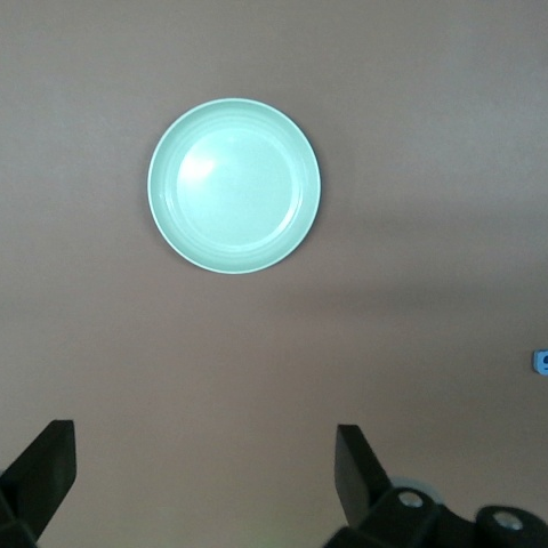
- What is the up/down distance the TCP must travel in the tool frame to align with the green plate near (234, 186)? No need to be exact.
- Moving 6 inches up aligns it.
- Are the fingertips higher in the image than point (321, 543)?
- Yes.
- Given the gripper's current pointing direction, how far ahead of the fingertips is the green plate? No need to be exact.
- About 15 inches along the axis.
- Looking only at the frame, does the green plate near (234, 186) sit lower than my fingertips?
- No.
